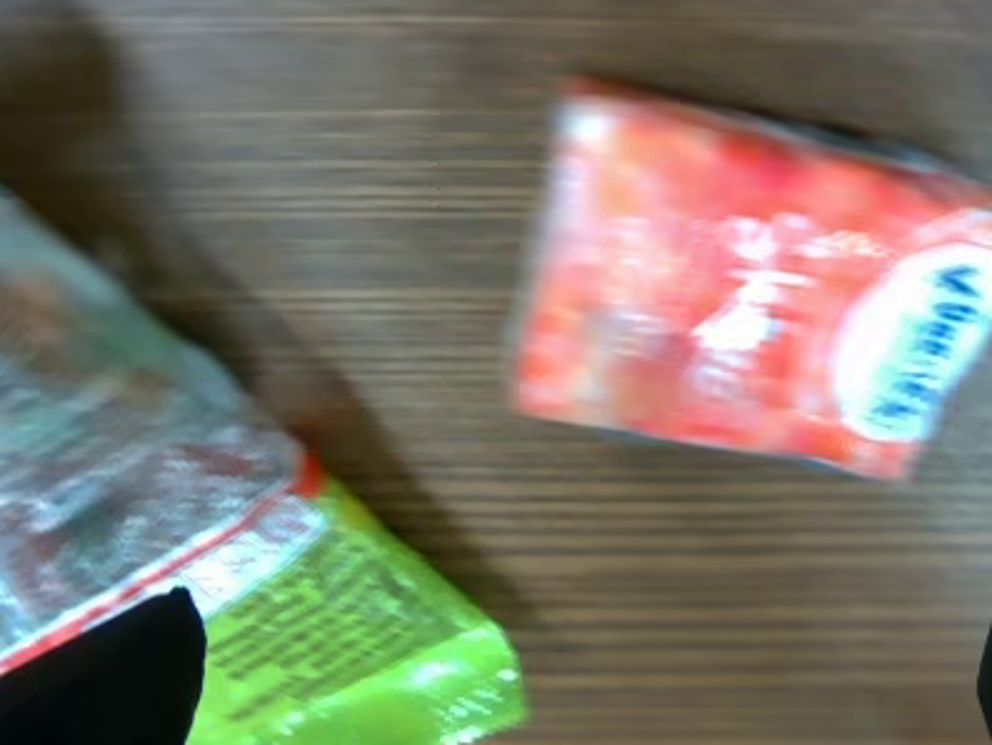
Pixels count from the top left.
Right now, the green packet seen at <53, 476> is 10 centimeters from the gripper tips.
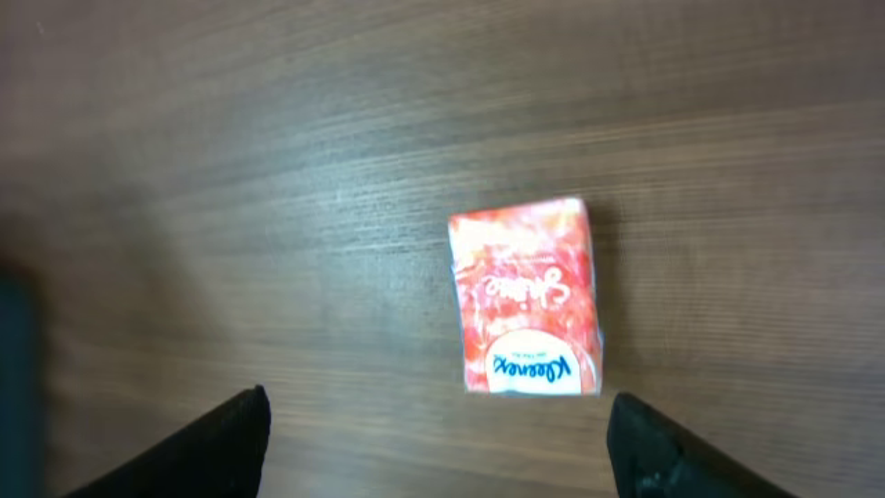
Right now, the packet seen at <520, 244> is 9 centimeters from the gripper tips.
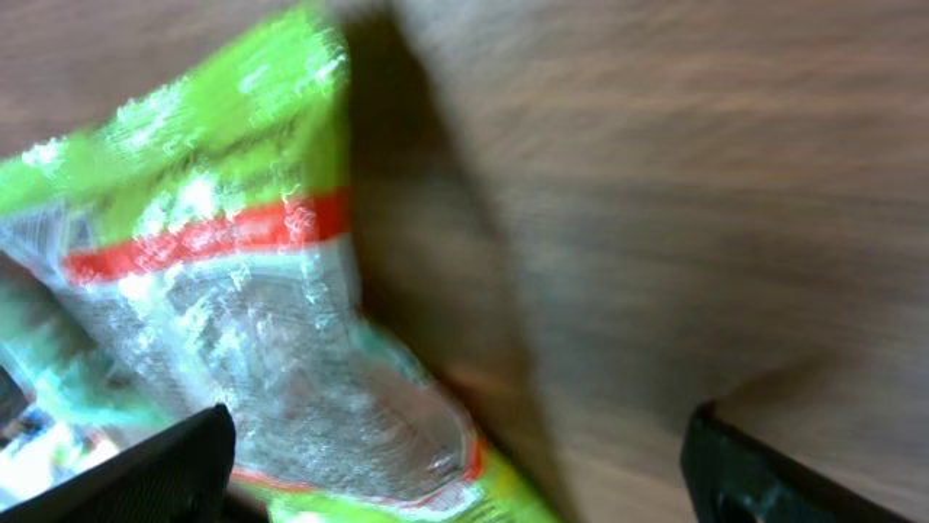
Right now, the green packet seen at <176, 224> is 7 centimeters from the gripper tips.
